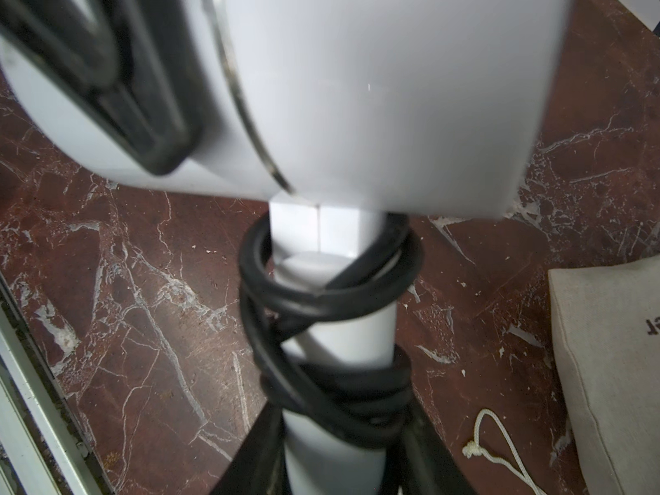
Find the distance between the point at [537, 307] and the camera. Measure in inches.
10.2 in.

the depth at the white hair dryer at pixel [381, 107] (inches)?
1.6 in.

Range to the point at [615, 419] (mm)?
190 mm.

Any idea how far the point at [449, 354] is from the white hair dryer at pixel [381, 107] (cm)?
26.4 cm.

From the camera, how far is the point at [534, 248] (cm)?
26.8 cm.

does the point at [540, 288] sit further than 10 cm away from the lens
Yes.

